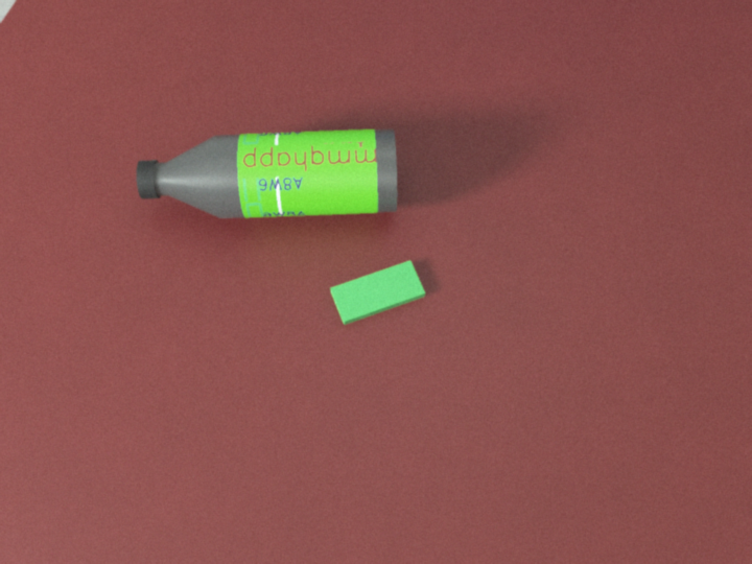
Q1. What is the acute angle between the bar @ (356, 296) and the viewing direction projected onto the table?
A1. ~69°

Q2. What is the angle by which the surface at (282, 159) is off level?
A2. ~11°

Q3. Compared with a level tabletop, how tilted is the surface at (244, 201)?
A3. ~68°

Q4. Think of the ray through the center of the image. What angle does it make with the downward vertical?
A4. ~25°

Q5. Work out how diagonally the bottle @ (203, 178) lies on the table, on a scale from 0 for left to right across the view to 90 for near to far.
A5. ~3°

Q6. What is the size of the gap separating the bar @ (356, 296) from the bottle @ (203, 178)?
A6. ~4.0 cm

